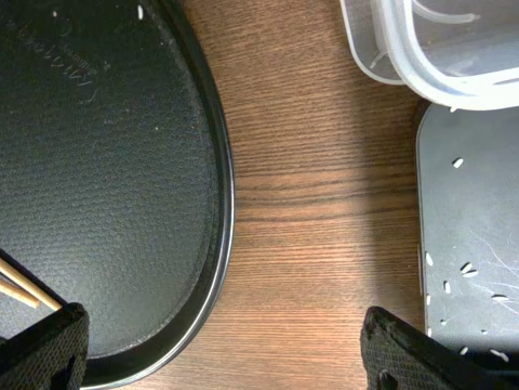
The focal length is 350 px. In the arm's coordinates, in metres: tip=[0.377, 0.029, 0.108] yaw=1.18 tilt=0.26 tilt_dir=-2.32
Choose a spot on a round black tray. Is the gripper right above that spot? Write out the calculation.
Round black tray: pixel (54, 134)
Going straight down, the gripper lands at: (273, 189)
Gap right in the image: about -0.138 m
Gap up in the image: about 0.026 m
Image right, in the arm's axes = (cos(yaw), sin(yaw)) = (cos(1.18), sin(1.18)) = (0.381, 0.925)
Image up, in the arm's axes = (-sin(yaw), cos(yaw)) = (-0.925, 0.381)
Move = gap right * image right + gap up * image up = -0.138 * (0.381, 0.925) + 0.026 * (-0.925, 0.381) = (-0.077, -0.118) m
Goal = tip + move = (0.377, 0.029) + (-0.077, -0.118) = (0.300, -0.089) m
Distance to move = sqrt((-0.077)^2 + (-0.118)^2) = 0.141 m
Lined up (within 0.02 m)? 0.141 >= 0.02, so no
